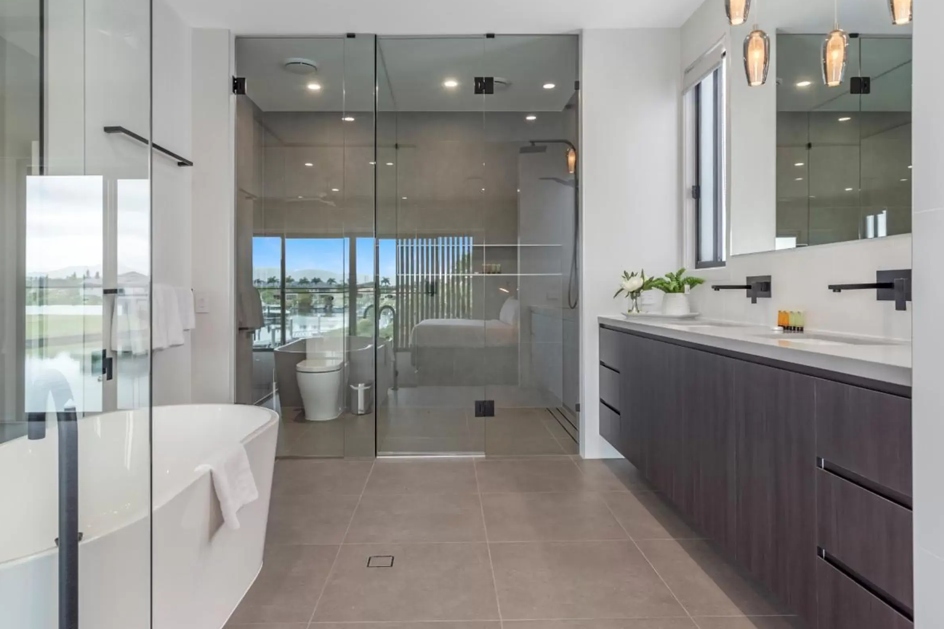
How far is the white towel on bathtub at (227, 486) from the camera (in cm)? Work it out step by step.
Edge pixels: (203, 459), (239, 526)
Physical size: about 24.1 cm
Apparent size = sqrt((239 - 203)^2 + (526 - 459)^2) = 76 px
Focal length: about 550 px
Distance = focal length * physical size / apparent size = 550 * 24.1 / 76 = 174.4 cm
